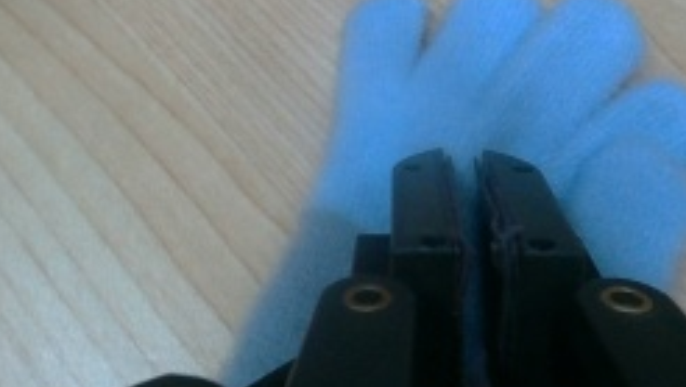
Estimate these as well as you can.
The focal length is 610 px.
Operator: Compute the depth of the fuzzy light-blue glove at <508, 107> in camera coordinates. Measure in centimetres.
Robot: 10.1 cm
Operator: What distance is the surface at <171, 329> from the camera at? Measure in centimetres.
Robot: 11.3 cm
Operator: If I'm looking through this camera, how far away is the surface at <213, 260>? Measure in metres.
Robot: 0.117 m
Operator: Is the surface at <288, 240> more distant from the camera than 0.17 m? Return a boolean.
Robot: False
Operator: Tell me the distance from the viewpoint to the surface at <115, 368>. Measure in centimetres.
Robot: 11.1 cm
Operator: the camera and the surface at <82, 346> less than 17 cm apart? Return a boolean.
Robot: True
